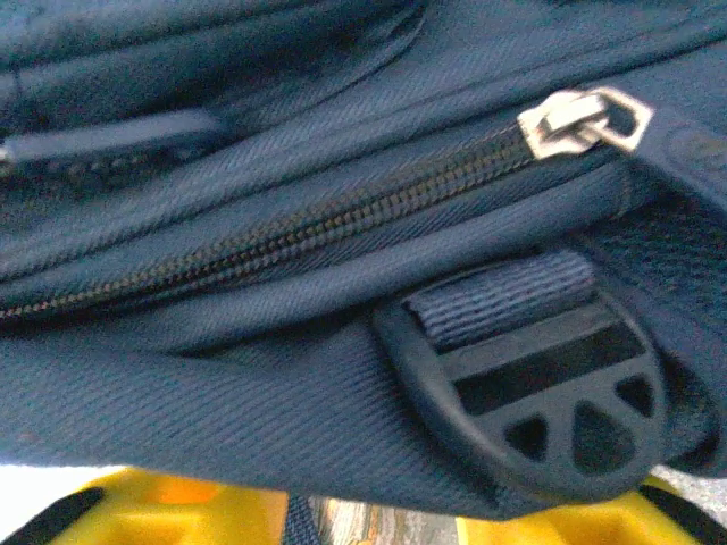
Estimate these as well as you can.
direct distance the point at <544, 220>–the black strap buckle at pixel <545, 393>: 3.0 centimetres.
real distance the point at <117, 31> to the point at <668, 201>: 9.5 centimetres.
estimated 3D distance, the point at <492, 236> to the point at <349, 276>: 2.5 centimetres.
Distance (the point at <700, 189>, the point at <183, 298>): 8.7 centimetres.
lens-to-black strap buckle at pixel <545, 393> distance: 6.4 centimetres.
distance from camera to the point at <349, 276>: 7.4 centimetres.
